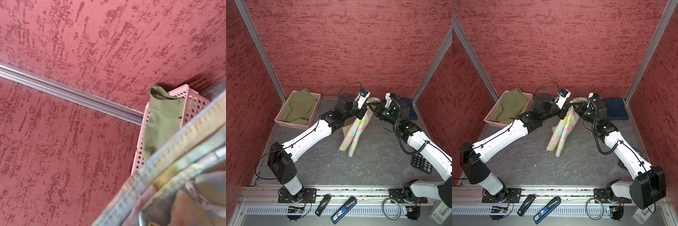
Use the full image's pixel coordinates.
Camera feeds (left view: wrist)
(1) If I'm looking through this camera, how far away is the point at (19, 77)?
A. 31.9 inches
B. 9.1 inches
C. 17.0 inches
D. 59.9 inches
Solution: A.
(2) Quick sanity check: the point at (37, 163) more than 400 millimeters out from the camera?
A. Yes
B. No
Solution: A.
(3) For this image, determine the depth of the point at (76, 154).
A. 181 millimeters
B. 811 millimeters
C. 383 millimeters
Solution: B.
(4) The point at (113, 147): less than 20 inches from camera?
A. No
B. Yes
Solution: A.
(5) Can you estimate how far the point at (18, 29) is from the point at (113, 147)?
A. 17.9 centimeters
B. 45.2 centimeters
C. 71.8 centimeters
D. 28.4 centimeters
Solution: B.
